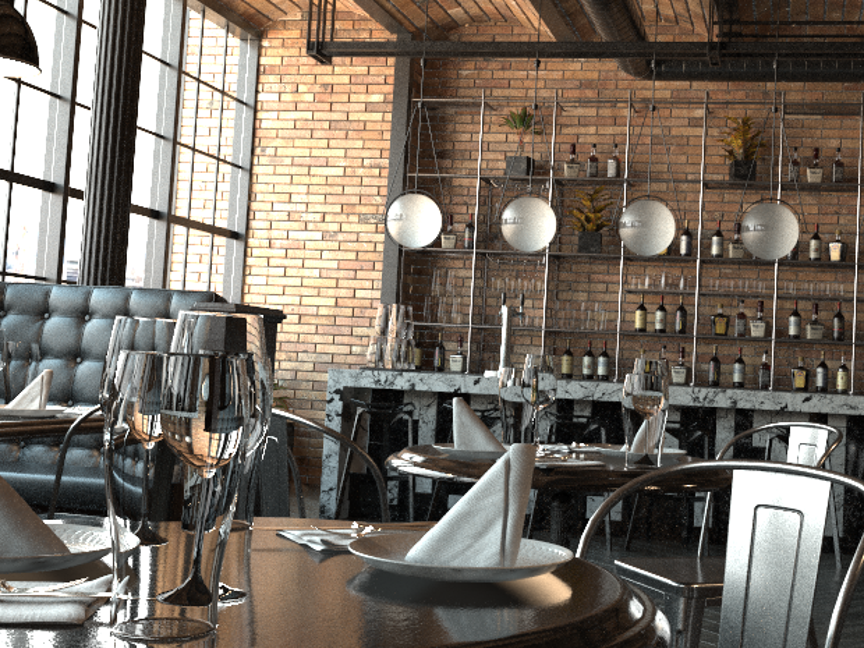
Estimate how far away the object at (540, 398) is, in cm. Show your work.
Opposite edges: (533, 355), (535, 442)
Physical size ≈ 22.2 cm
Size in the image = √((535 − 533)² + (442 − 355)²) = 87 px
Focal length ≈ 1240 px
Distance from the camera = focal length × physical size ÷ size in the image = 1240 × 22.2 ÷ 87 = 316.4 cm
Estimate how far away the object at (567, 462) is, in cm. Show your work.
Opposite edges: (535, 461), (604, 461)
Physical size ≈ 15.5 cm
Size in the image = 604 − 535 = 69 px
Distance from the camera = focal length × physical size ÷ size in the image = 1240 × 15.5 ÷ 69 = 278.6 cm
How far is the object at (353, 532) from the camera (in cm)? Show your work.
Opposite edges: (280, 537), (427, 528)
Physical size ≈ 17.2 cm
Size in the image = √((427 − 280)² + (537 − 528)²) = 147 px
Distance from the camera = focal length × physical size ÷ size in the image = 1240 × 17.2 ÷ 147 = 145.1 cm
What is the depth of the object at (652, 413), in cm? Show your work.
Opposite edges: (652, 359), (645, 457)
Physical size ≈ 23.3 cm
Size in the image = √((652 − 645)² + (457 − 359)²) = 98 px
Distance from the camera = focal length × physical size ÷ size in the image = 1240 × 23.3 ÷ 98 = 294.8 cm
